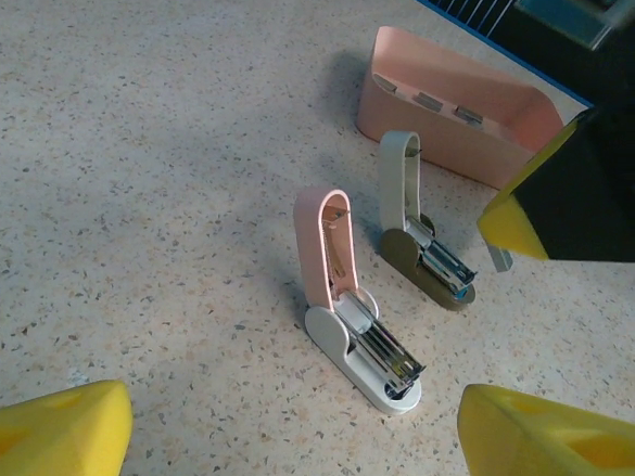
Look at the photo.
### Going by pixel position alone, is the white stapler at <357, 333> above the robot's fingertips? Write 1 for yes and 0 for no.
1

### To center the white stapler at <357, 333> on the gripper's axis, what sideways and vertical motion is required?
right by 1.2 in, down by 2.0 in

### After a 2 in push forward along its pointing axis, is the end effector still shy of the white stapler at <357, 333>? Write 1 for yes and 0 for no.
1

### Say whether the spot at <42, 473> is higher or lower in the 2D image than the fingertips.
lower

